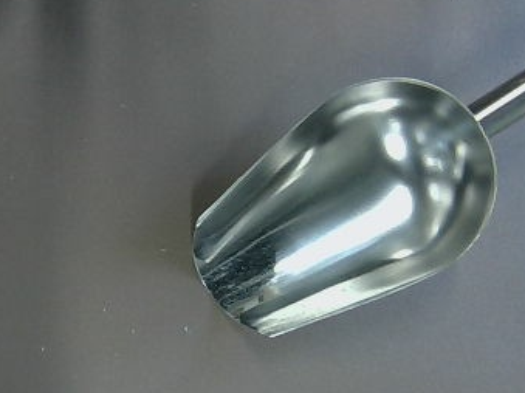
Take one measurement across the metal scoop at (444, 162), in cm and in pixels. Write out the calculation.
True span ~ 8.0 cm
Endpoints: (381, 81), (487, 216)
Apparent span = sqrt((487 - 381)**2 + (216 - 81)**2) = 172 px
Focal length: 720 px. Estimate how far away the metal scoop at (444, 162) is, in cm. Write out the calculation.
Depth = focal length * true span / apparent span = 720 * 8.0 / 172 = 33.5 cm
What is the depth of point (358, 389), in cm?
37.4
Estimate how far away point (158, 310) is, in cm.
37.1
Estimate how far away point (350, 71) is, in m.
0.371
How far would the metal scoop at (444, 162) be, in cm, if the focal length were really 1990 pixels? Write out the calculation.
Depth = focal length * true span / apparent span = 1990 * 8.0 / 172 = 92.6 cm
